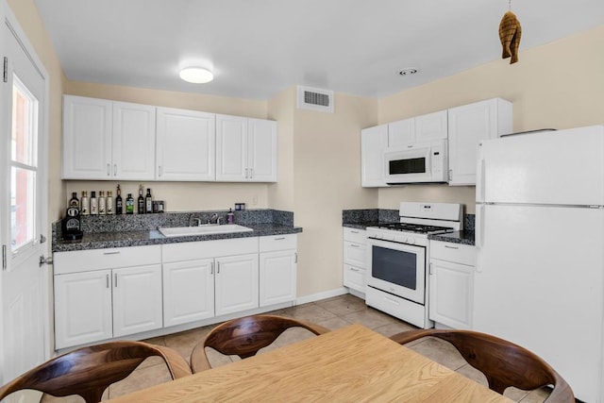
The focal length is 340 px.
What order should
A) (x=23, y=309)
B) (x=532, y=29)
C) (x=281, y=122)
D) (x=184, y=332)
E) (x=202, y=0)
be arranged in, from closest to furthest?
(x=23, y=309), (x=202, y=0), (x=532, y=29), (x=184, y=332), (x=281, y=122)

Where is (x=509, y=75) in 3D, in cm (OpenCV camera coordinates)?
(182, -111, 298)

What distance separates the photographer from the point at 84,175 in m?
3.06

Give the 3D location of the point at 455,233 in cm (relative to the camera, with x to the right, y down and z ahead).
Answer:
(142, 30, 313)

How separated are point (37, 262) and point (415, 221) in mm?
3417

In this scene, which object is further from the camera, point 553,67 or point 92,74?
point 92,74

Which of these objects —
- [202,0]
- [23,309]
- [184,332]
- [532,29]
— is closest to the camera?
[23,309]

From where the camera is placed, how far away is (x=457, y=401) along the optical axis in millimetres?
903

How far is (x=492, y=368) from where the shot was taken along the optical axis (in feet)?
3.97

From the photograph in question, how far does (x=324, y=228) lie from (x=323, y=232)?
5 centimetres

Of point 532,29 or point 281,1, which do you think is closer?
point 281,1

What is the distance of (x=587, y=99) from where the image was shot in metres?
2.52

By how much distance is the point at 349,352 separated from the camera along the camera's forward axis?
46.4 inches

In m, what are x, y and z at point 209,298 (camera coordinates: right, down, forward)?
(-0.87, 0.92, 3.19)

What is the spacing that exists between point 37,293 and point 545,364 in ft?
8.59

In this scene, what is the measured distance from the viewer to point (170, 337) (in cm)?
304

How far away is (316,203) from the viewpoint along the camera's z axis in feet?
13.0

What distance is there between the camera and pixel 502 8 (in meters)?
2.16

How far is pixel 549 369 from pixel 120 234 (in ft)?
10.7

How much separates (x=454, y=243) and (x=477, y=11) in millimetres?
1715

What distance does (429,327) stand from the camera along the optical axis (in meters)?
3.10

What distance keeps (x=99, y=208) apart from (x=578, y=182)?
152 inches

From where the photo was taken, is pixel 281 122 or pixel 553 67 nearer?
pixel 553 67
